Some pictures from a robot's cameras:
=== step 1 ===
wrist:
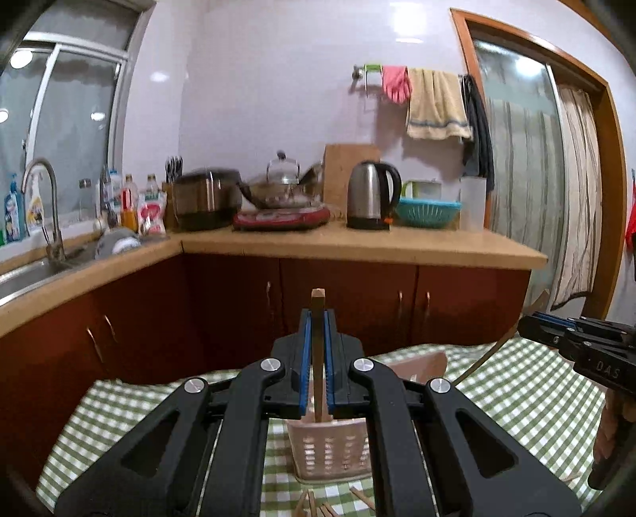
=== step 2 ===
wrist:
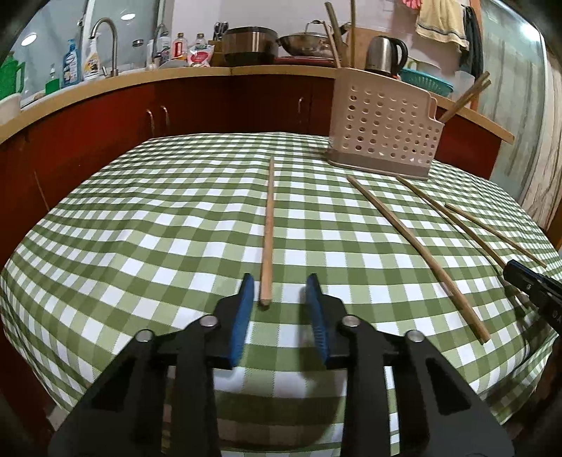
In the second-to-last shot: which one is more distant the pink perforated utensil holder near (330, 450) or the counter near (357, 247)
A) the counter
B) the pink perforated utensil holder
A
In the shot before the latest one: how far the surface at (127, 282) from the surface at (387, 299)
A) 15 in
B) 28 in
B
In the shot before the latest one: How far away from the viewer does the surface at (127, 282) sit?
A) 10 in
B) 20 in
B
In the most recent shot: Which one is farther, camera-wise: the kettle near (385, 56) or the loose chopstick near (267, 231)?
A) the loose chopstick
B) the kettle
B
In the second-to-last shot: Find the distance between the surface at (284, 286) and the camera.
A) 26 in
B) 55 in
A
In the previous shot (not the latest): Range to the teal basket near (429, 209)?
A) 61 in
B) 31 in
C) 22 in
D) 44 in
B
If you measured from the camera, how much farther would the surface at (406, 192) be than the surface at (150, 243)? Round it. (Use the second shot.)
4 in.
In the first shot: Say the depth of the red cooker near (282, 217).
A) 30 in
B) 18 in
A
